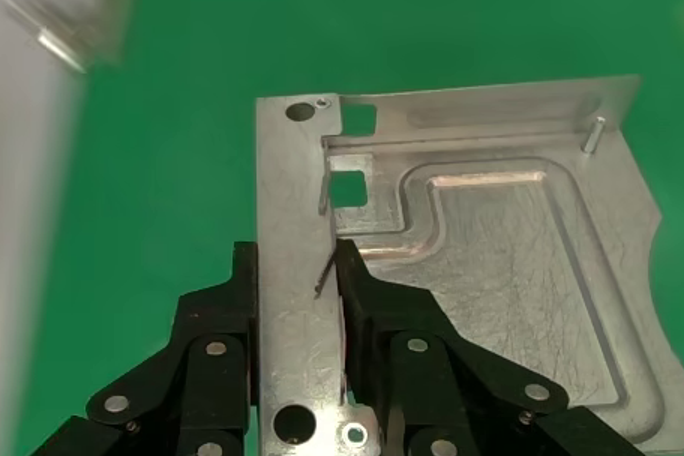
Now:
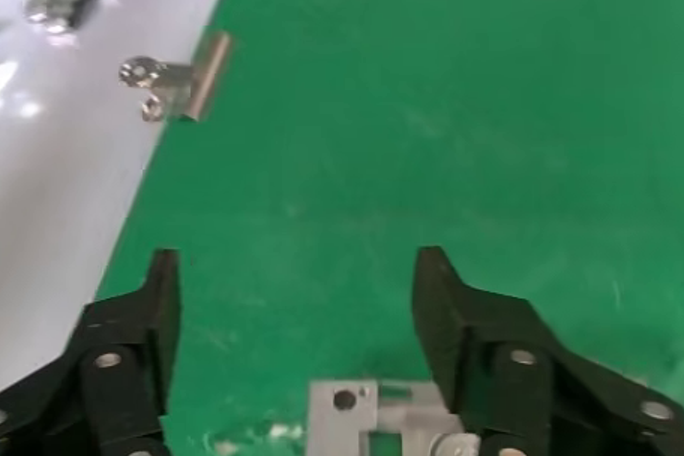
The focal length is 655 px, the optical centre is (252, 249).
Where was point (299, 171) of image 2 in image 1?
[214, 93]
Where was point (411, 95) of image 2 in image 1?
out of view
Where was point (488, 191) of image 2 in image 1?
[397, 79]
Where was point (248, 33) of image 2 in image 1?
out of view
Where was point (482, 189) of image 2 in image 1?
[391, 79]
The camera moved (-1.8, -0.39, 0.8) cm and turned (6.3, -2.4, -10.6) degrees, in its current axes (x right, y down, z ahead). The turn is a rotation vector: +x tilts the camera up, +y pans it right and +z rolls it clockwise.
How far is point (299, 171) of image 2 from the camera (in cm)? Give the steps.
Match in image 1: (214, 93)
Lens distortion: small
With the camera's turn undone = (214, 93) rotated by (-6.3, 2.4, 10.6) degrees = (264, 165)
Parallax in x = 264 - 299 = -35 px
Pixels from centre = 264 - 252 = 12 px
Depth = (focal length * move right - pixels from centre * move ahead) / parallax = (655 * (-1.8) - 12 * 0.8) / (-35) = (-1179 - 9.6) / (-35) = -1188.6 / (-35) = 34.0 cm
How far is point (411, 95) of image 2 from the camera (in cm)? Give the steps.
Match in image 1: out of view, so can't triangulate
Depth by eye ~ 34.8 cm
